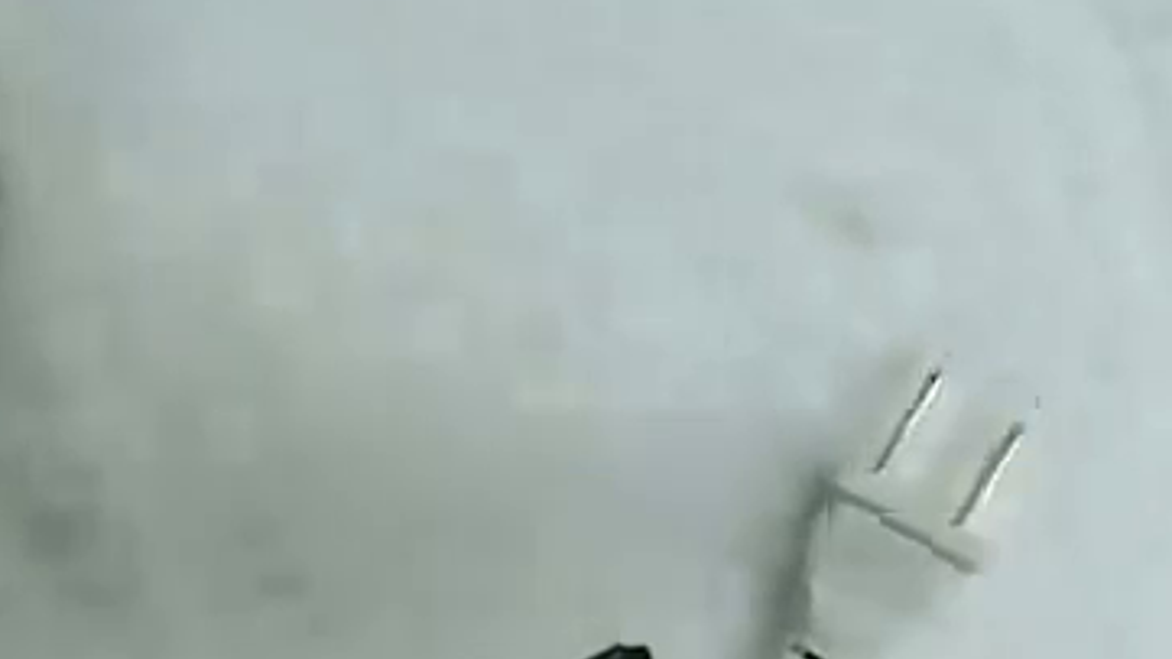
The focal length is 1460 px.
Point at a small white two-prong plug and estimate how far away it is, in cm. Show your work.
Location: (894, 543)
Edge pixels: (815, 528), (920, 615)
Apparent size = sqrt((920 - 815)^2 + (615 - 528)^2) = 136 px
Real size ≈ 1.8 cm
Depth = focal length * real size / apparent size = 1460 * 1.8 / 136 = 19.3 cm
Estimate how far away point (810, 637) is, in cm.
19.6
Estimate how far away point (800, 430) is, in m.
0.195
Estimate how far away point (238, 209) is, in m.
0.198
